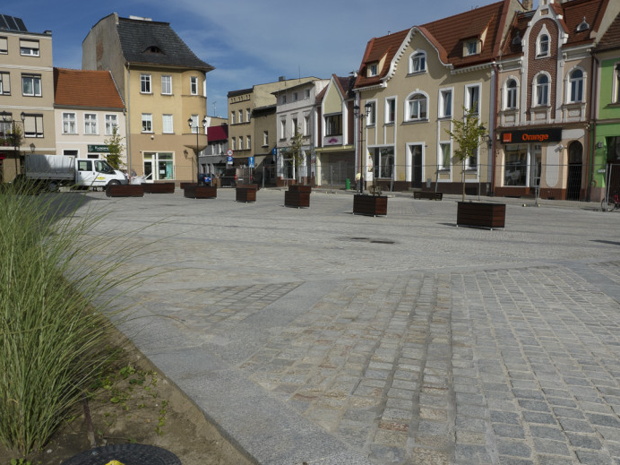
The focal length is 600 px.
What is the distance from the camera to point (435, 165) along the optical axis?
1553 inches

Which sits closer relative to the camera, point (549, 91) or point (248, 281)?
point (248, 281)

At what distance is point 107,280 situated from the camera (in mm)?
4169

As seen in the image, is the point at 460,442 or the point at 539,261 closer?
the point at 460,442

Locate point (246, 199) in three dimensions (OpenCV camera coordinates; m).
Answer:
(-2.78, -1.45, 26.36)

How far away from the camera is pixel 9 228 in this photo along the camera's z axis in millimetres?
3948

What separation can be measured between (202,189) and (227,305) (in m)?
22.8

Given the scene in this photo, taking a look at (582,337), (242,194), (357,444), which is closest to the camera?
(357,444)

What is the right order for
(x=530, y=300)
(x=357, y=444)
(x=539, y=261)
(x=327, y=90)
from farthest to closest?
1. (x=327, y=90)
2. (x=539, y=261)
3. (x=530, y=300)
4. (x=357, y=444)

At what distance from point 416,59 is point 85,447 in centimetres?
4161

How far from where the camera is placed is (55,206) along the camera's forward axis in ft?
21.0

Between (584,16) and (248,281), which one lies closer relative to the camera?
(248,281)

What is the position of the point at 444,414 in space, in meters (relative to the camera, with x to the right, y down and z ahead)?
(0.81, 1.10, 3.62)

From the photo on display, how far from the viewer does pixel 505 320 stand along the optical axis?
19.9 ft

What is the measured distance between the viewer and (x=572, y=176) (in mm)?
32215

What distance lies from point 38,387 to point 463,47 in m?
39.4

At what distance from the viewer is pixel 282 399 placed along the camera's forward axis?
12.2 feet

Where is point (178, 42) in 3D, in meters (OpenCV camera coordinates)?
(-11.95, -17.25, 54.78)

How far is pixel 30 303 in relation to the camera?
314 centimetres

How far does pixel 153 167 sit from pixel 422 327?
4992 cm

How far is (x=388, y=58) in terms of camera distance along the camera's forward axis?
44.1 m

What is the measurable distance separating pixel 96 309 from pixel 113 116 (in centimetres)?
5115

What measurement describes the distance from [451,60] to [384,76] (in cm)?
549
